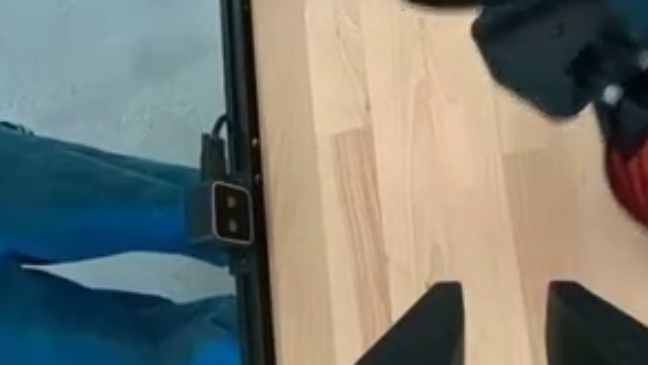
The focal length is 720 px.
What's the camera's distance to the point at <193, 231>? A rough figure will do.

522 millimetres

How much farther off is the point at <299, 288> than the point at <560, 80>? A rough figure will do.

269 millimetres

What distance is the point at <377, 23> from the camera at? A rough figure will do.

557 millimetres

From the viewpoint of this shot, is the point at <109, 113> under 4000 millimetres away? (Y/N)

Y

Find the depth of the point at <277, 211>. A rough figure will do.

563 millimetres

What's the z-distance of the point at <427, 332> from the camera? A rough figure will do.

83 millimetres

